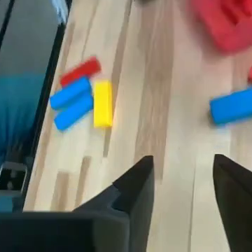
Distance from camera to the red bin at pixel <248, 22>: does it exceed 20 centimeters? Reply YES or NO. YES
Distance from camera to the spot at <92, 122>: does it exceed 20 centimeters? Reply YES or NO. YES
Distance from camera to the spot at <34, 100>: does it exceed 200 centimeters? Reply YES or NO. NO
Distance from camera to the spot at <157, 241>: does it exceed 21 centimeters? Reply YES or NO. YES
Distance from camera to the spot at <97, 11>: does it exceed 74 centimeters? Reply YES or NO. NO
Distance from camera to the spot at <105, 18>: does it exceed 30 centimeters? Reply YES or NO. YES
